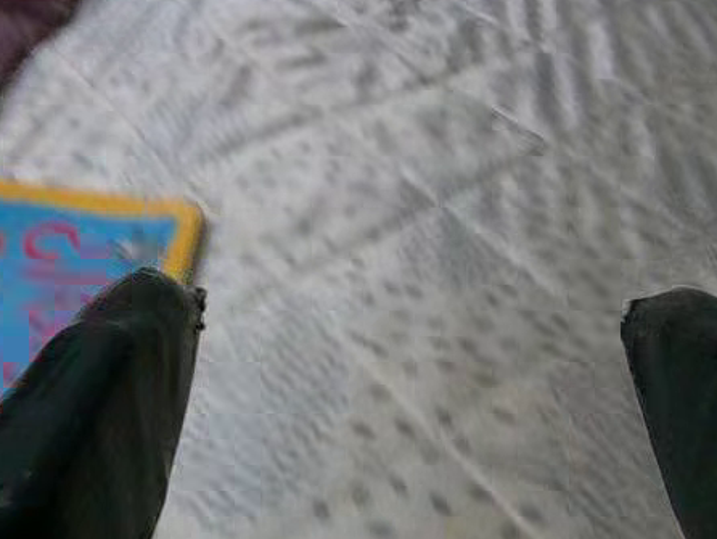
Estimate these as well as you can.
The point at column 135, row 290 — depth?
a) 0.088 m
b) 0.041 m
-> a
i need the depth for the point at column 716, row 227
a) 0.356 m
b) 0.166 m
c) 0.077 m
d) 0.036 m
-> a
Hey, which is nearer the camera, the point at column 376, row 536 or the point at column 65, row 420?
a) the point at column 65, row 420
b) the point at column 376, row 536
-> a
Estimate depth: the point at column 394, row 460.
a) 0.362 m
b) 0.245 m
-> b
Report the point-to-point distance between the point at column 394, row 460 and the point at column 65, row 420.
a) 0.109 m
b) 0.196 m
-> b
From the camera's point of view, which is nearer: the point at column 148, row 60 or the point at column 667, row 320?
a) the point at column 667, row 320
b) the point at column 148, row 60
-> a
